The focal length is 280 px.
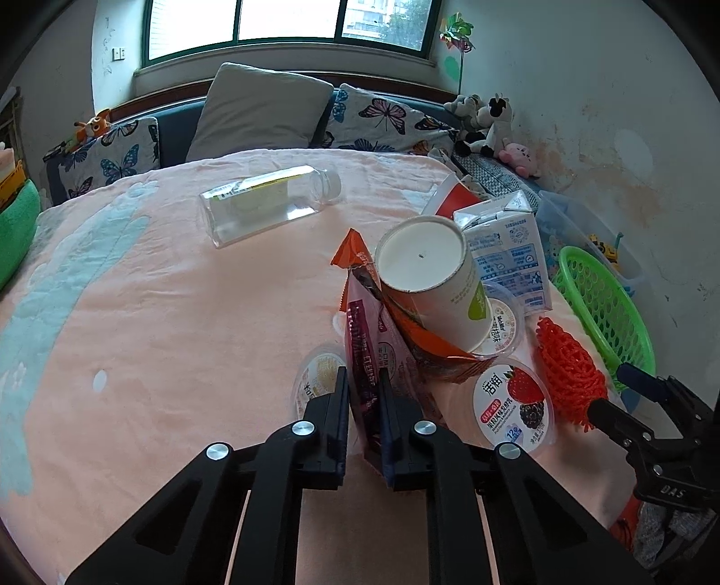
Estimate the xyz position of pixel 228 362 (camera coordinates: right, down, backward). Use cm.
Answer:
(-9.6, 4.1, -18.5)

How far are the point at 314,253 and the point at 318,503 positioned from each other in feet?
0.720

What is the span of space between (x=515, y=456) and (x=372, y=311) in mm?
80

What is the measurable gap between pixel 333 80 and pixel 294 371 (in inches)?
61.97

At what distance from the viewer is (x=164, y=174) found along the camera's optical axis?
1.220ft

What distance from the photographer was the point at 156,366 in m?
0.171

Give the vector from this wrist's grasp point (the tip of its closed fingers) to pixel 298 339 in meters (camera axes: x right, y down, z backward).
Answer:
(-0.046, -0.009, -0.076)

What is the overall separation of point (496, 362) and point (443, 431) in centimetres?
14.6

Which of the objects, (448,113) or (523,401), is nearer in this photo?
(523,401)

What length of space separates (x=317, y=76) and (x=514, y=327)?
157.5cm

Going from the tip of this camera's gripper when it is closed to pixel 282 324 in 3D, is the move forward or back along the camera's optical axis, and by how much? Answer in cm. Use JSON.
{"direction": "forward", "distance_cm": 8.3}

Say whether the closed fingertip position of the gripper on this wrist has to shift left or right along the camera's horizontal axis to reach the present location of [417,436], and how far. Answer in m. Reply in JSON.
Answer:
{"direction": "right", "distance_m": 0.018}

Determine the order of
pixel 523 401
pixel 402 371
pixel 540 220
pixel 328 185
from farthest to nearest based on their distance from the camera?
pixel 540 220, pixel 328 185, pixel 523 401, pixel 402 371

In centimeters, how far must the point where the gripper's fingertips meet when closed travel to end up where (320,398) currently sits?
3.6

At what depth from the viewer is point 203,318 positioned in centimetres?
20.5

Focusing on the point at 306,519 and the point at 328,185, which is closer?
the point at 306,519

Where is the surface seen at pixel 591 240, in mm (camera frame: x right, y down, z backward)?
(724, -207, -621)

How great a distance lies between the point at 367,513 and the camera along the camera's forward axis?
0.436 ft

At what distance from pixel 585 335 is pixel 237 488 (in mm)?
360

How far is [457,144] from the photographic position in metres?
1.118

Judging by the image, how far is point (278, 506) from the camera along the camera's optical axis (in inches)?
1.90

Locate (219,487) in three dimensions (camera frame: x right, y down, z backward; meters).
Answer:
(-0.035, 0.045, -0.052)

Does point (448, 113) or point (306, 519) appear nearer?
point (306, 519)

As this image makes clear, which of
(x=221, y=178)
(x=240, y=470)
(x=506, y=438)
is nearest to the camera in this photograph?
(x=240, y=470)

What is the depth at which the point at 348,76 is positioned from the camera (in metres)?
1.124

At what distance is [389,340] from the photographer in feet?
0.399

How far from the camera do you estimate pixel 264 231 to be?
0.935ft
